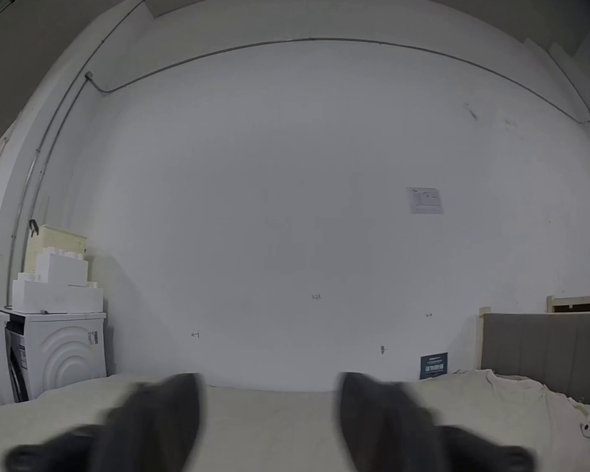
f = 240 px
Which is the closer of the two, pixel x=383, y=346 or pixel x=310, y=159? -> Pixel x=383, y=346.
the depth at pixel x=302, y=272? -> 46.8 inches.
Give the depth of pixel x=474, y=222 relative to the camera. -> 48.1 inches.
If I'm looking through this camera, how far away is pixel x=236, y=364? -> 41.9 inches.
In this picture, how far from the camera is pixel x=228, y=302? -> 45.7 inches.
